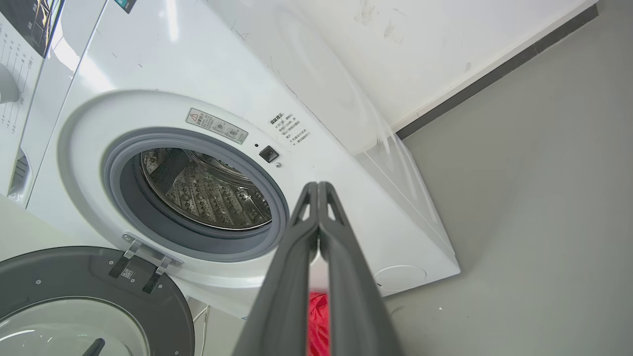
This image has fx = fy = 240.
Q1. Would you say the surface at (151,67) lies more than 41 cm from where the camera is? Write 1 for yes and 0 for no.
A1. 0

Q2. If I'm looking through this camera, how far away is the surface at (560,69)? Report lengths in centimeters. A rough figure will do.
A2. 66 cm

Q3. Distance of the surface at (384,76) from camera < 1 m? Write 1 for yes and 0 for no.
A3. 1

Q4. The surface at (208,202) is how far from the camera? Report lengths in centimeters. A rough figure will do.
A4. 77 cm

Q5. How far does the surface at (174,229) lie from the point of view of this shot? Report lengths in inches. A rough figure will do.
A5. 22 in

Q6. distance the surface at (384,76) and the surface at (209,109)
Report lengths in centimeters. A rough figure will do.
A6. 69 cm

